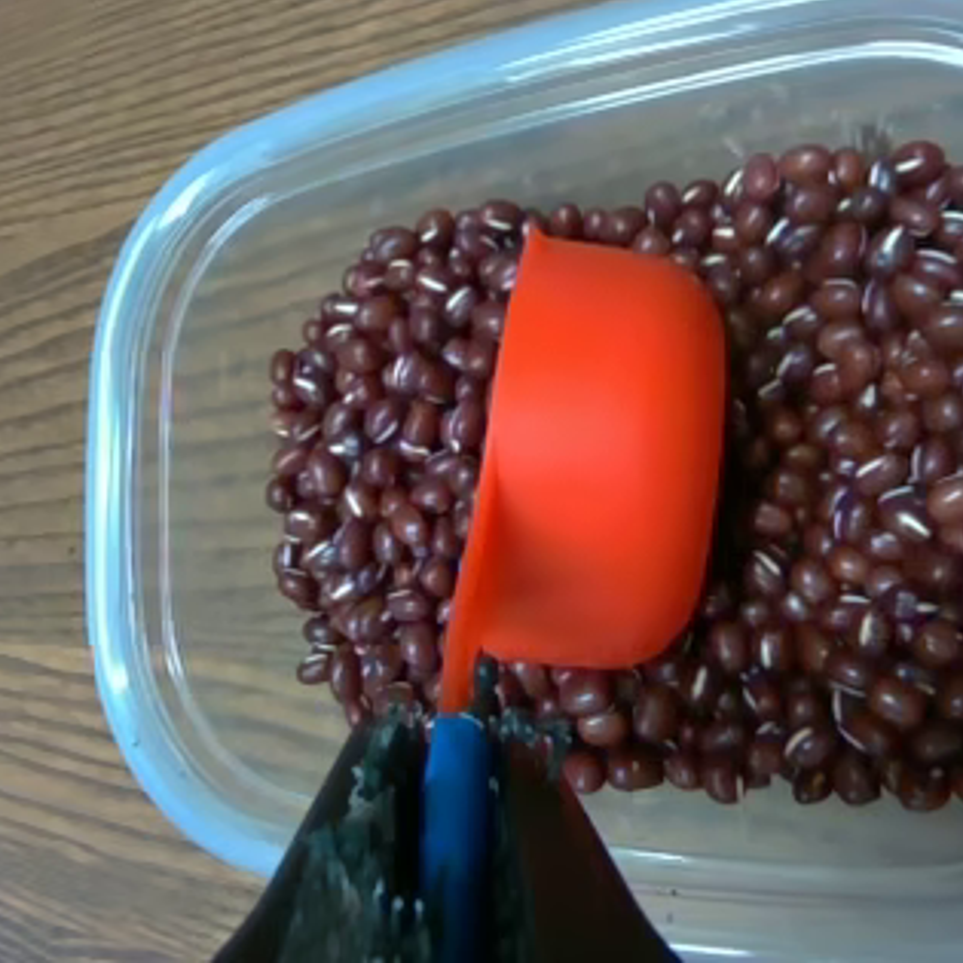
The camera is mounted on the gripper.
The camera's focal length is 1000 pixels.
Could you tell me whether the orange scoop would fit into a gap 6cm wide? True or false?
true
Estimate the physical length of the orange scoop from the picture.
5.6cm
